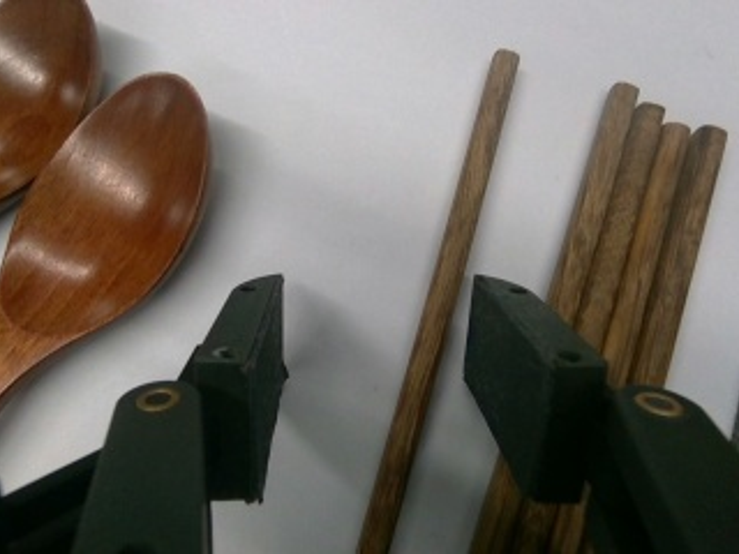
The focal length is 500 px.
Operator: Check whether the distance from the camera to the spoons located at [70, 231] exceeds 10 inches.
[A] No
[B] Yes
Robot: [A] No
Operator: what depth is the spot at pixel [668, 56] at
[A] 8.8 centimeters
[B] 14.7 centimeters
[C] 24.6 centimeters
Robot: [B] 14.7 centimeters
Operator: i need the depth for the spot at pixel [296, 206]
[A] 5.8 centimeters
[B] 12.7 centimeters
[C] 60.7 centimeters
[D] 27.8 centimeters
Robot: [B] 12.7 centimeters
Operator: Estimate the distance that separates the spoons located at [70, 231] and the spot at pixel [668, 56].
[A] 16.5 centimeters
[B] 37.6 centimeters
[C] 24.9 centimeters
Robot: [A] 16.5 centimeters
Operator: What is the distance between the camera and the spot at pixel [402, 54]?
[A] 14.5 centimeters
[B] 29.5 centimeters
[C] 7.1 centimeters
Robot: [A] 14.5 centimeters
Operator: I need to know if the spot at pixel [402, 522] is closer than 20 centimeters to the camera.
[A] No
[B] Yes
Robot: [B] Yes
